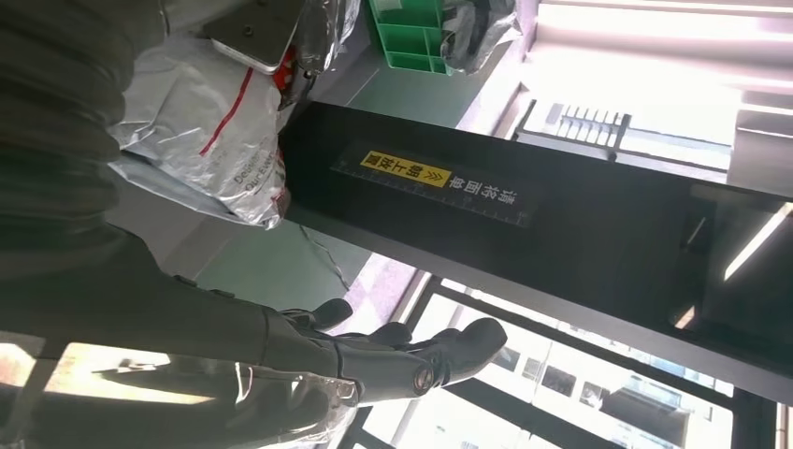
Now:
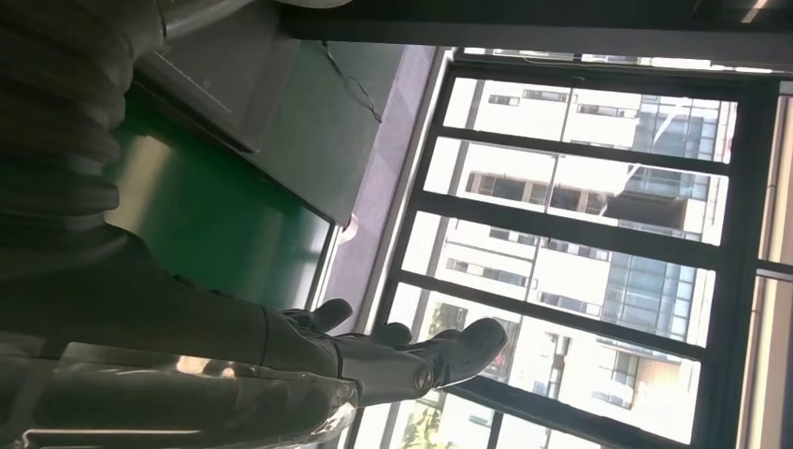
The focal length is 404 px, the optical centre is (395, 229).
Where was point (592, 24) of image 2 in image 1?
[552, 290]
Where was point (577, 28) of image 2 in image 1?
[534, 289]
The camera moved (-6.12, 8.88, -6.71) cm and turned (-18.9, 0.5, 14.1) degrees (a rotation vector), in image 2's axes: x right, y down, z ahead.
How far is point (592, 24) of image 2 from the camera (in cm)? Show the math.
In image 1: (552, 290)
Lens distortion: small
Corrected for the turn = (552, 290) rotated by (18.9, -0.5, -14.1) degrees = (545, 116)
Shift in y = 116 - 24 = 92 px
Pixels from centre = 116 - 229 = -113 px
Depth = (focal length * move down - pixels from centre * move ahead) / shift = (404 * 8.88 - (-113) * (-6.71)) / 92 = (3587.52 - 758.23) / 92 = 2829.29 / 92 = 30.8 cm
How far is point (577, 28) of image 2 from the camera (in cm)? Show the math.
In image 1: (534, 289)
Lens distortion: small
Corrected for the turn = (534, 289) rotated by (18.9, -0.5, -14.1) degrees = (527, 120)
Shift in y = 120 - 28 = 92 px
Pixels from centre = 120 - 229 = -109 px
Depth = (focal length * move down - pixels from centre * move ahead) / shift = (404 * 8.88 - (-109) * (-6.71)) / 92 = (3587.52 - 731.39) / 92 = 2856.13 / 92 = 31.0 cm
